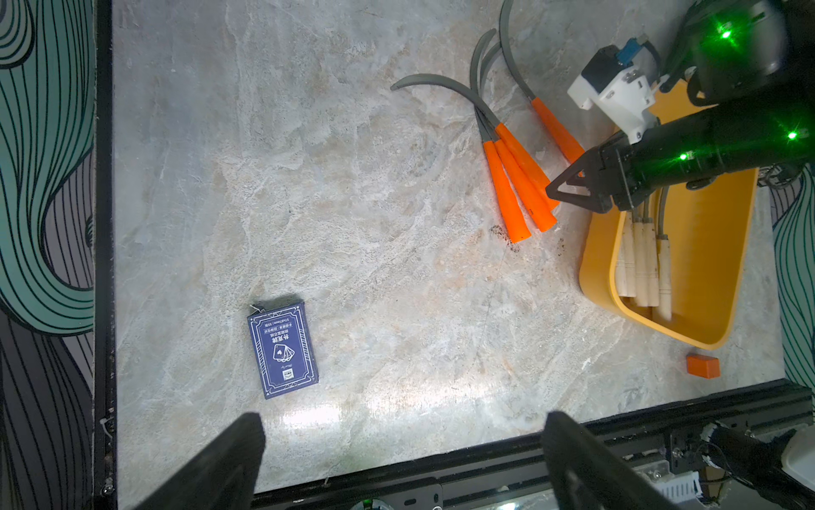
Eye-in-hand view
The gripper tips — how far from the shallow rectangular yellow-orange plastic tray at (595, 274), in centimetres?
42.4
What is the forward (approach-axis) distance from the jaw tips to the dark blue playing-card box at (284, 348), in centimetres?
18.8
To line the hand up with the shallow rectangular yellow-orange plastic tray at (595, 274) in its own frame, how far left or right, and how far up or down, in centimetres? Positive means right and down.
(28.0, 11.6)
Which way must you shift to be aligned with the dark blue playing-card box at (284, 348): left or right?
left
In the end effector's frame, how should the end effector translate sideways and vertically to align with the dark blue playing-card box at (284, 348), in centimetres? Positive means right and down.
(-13.5, 14.4)
